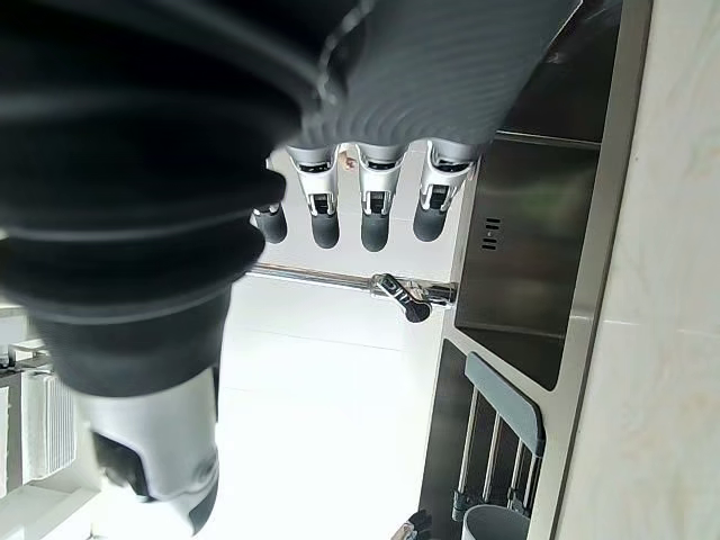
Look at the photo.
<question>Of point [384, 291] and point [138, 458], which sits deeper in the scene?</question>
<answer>Point [384, 291] is more distant.</answer>
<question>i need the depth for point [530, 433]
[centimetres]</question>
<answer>I'd say 26.6 cm.</answer>
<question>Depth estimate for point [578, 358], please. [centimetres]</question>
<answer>Looks like 21.9 cm.</answer>
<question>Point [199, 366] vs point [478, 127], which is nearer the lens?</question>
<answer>Should be point [199, 366].</answer>
